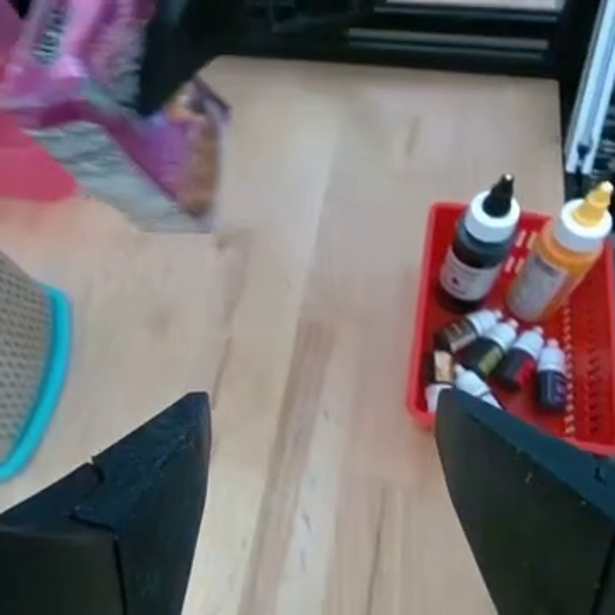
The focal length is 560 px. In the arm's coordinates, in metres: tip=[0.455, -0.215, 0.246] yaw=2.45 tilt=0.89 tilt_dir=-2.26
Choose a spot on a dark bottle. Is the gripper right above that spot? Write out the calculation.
Dark bottle: pixel (479, 250)
Where the gripper would land: (294, 563)
Error right in the picture ≈ 0.111 m
Error up in the picture ≈ 0.156 m
Picture right, in the arm's axes = (cos(yaw), sin(yaw)) = (cos(2.45), sin(2.45)) = (-0.770, 0.638)
Picture up, in the arm's axes = (-sin(yaw), cos(yaw)) = (-0.638, -0.770)
Move = error right × picture right + error up × picture up = 0.111 × (-0.770, 0.638) + 0.156 × (-0.638, -0.770) = (-0.185, -0.049) m
New position = tip + move = (0.455, -0.215) + (-0.185, -0.049) = (0.270, -0.264) m
Length of the move = √((-0.185)² + (-0.049)²) = 0.191 m
Lined up (within 0.02 m)? 0.191 ≥ 0.02, so no
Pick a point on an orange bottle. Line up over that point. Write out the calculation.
Orange bottle: pixel (566, 250)
Where the gripper would land: (294, 563)
Error right in the picture ≈ 0.156 m
Error up in the picture ≈ 0.150 m
Picture right, in the arm's axes = (cos(yaw), sin(yaw)) = (cos(2.45), sin(2.45)) = (-0.770, 0.638)
Picture up, in the arm's axes = (-sin(yaw), cos(yaw)) = (-0.638, -0.770)
Move = error right × picture right + error up × picture up = 0.156 × (-0.770, 0.638) + 0.150 × (-0.638, -0.770) = (-0.216, -0.016) m
New position = tip + move = (0.455, -0.215) + (-0.216, -0.016) = (0.239, -0.231) m
Length of the move = √((-0.216)² + (-0.016)²) = 0.217 m
Already lined up (within 0.02 m)? 0.217 ≥ 0.02, so no
